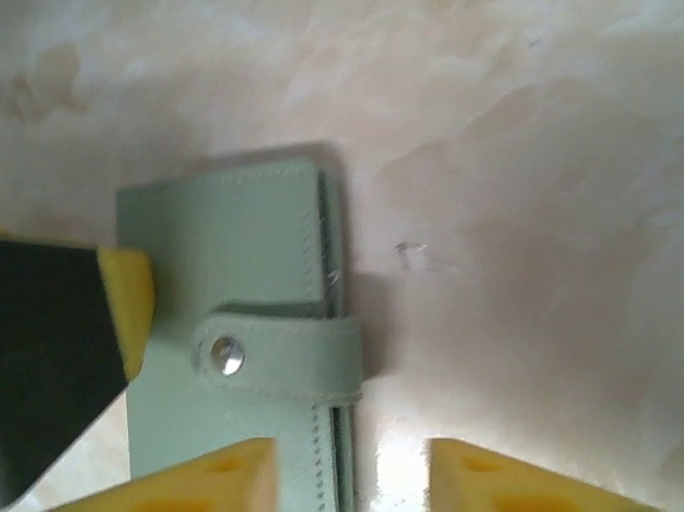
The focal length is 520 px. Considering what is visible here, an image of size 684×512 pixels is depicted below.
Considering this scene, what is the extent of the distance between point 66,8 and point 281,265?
13.7 centimetres

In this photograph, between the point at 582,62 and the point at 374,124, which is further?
the point at 374,124

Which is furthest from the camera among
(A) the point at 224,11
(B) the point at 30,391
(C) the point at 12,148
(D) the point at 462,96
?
(C) the point at 12,148

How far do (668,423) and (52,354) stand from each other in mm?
137

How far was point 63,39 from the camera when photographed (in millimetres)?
194

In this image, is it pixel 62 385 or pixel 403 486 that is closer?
pixel 62 385

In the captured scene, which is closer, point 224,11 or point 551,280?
point 551,280

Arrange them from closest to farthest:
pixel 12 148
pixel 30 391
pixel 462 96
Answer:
pixel 30 391, pixel 462 96, pixel 12 148

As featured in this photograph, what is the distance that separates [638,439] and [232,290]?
0.11 metres

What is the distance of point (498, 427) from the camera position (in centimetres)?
12.8

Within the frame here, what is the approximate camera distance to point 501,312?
0.419ft

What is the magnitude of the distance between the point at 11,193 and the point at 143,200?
87mm

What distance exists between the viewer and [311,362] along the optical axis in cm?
13.2

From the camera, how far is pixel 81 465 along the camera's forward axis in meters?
0.20

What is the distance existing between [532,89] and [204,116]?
100 millimetres

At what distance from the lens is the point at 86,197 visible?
190 mm

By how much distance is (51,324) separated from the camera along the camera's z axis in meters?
0.11

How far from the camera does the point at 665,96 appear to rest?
0.366 feet

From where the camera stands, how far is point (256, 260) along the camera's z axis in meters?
0.14

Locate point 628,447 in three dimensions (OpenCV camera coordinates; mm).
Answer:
(66, 44, 116)

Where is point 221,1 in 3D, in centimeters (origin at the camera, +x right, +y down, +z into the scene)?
(-3.8, -7.9, 16.2)

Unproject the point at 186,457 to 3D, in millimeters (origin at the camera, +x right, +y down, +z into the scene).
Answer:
(-48, 62, 157)

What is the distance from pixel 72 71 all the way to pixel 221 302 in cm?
11.3
